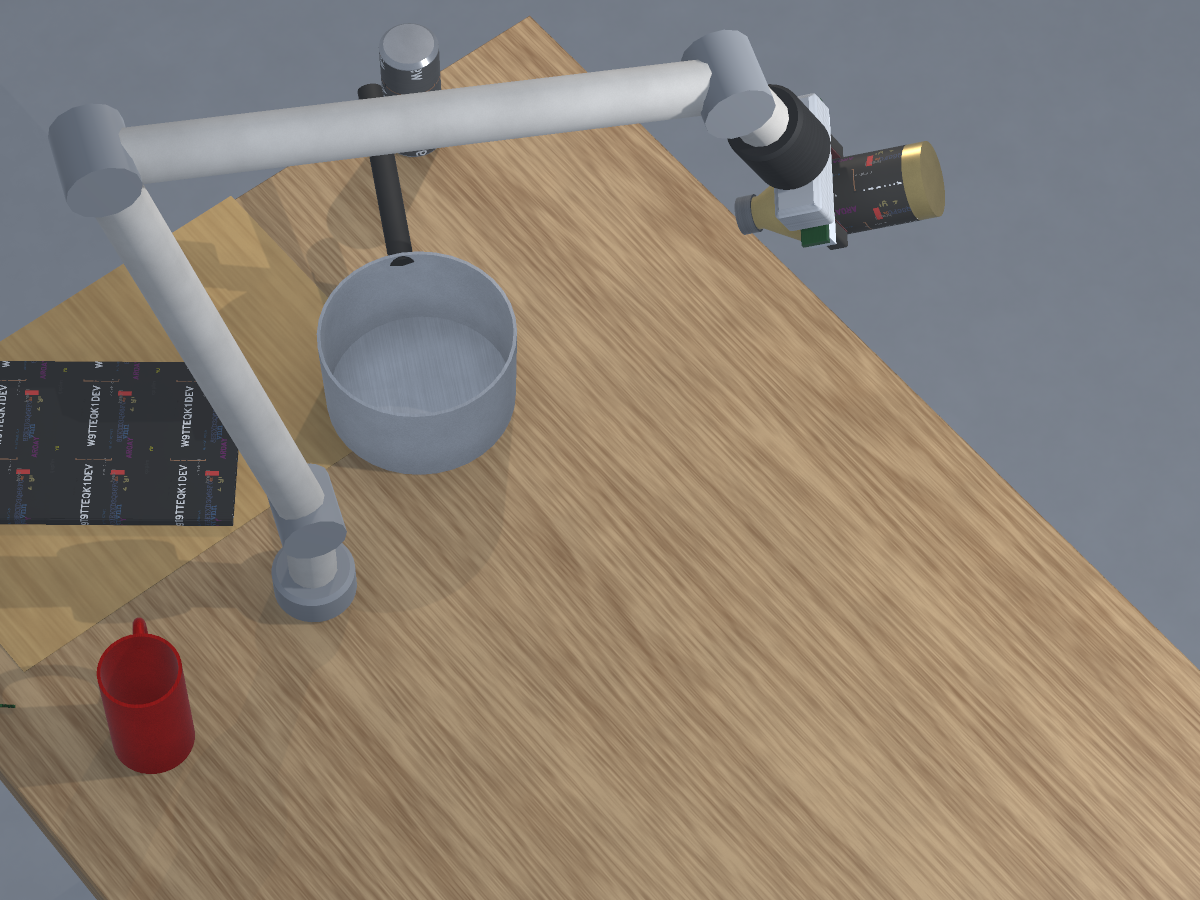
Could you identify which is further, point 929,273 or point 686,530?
point 929,273

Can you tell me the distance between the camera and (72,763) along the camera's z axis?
2934 millimetres

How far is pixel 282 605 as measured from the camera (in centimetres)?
300.2

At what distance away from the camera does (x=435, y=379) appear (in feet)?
10.273

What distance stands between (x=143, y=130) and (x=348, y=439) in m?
0.666

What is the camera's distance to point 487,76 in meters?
3.318

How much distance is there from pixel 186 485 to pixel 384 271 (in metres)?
0.251

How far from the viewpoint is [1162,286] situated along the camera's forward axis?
4.082 m

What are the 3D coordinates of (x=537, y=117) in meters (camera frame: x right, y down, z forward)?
(-0.044, -0.234, 2.526)

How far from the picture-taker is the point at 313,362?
3.145 m

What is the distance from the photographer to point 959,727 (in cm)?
295.5

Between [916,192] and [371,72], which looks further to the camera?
[371,72]

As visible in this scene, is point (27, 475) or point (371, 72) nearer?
point (27, 475)

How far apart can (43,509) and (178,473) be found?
0.118 meters

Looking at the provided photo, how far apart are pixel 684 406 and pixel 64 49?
140.9cm

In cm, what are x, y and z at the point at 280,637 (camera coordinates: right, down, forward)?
(-26.7, 15.6, 299.8)

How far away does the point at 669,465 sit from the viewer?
3.091 metres
